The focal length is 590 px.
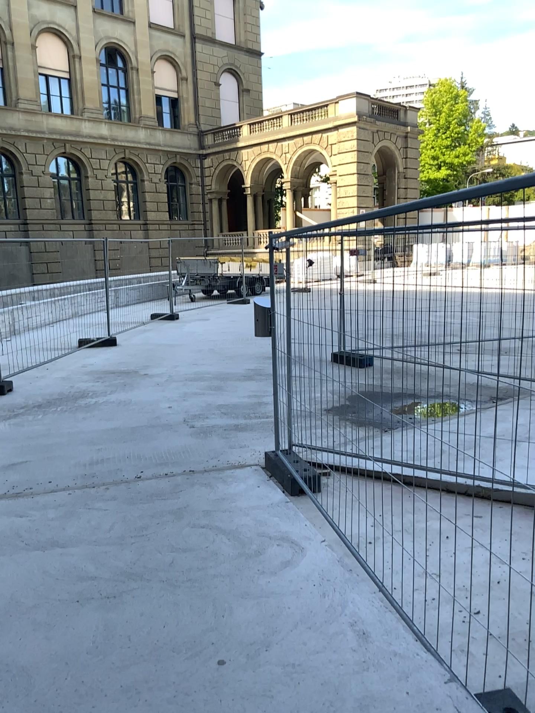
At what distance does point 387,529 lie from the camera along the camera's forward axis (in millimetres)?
3775

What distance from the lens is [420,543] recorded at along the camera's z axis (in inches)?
140

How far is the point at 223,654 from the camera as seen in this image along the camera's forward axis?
225cm

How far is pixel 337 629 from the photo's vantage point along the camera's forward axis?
239cm

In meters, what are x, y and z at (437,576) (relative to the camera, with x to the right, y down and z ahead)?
(0.93, 1.23, 3.21)

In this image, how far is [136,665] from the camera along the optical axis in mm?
2205

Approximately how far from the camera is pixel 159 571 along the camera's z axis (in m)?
3.02

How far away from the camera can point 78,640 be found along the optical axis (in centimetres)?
239

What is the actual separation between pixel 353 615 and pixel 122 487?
2.43 meters

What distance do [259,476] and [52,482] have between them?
1.62 m

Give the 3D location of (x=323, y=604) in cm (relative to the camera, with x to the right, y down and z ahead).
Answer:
(25, 112, 260)

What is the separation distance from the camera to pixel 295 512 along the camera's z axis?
3885 mm

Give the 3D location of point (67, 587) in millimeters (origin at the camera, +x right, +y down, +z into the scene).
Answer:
(-970, 1163, 2885)

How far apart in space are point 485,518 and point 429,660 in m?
1.71

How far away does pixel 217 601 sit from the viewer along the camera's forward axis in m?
2.66
